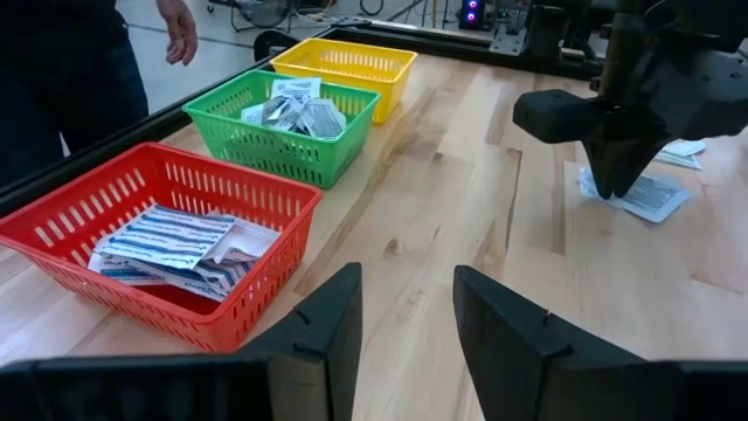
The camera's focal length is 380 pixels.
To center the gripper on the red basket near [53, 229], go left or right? Left.
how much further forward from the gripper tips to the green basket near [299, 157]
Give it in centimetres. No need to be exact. 22 cm.
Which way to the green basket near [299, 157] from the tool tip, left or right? Left.
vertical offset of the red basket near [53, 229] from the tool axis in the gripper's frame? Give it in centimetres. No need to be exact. Down by 3 cm.
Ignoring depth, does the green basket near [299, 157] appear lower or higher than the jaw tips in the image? Higher.
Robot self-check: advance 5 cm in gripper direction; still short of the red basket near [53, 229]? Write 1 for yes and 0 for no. 1
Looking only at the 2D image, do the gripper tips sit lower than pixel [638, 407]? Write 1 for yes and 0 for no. 0.
